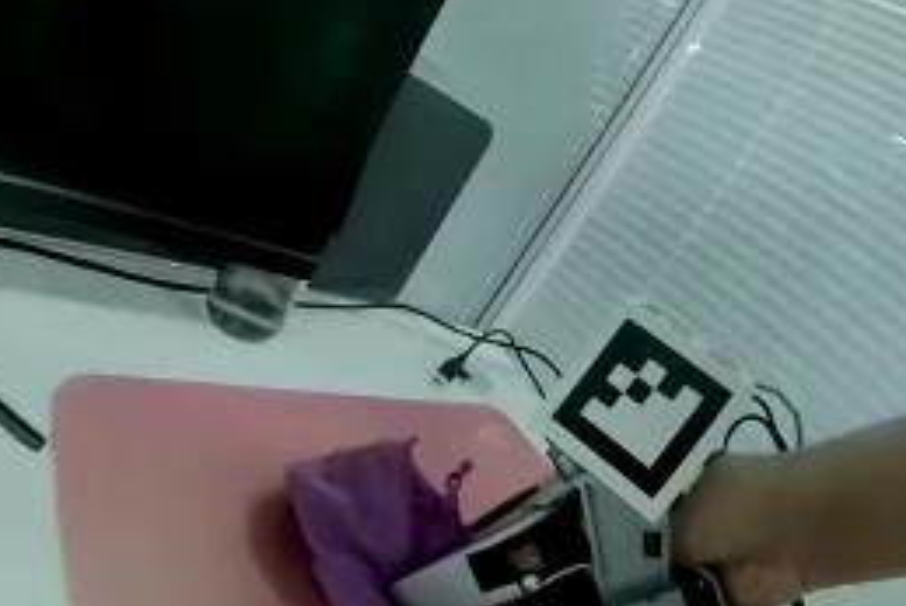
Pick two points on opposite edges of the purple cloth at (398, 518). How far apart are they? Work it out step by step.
Physical size ≈ 8.9 cm
Edge pixels: (302, 551), (461, 498)
Size in the image = sqrt((461 - 302)^2 + (551 - 498)^2) = 168 px
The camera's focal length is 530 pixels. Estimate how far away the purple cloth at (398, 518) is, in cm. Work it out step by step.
Distance = focal length * physical size / size in the image = 530 * 8.9 / 168 = 28.1 cm
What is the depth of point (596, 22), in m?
0.569
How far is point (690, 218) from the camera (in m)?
0.627
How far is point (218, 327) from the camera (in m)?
0.434
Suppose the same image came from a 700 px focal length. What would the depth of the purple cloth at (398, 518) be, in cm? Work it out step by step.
Distance = focal length * physical size / size in the image = 700 * 8.9 / 168 = 37.1 cm
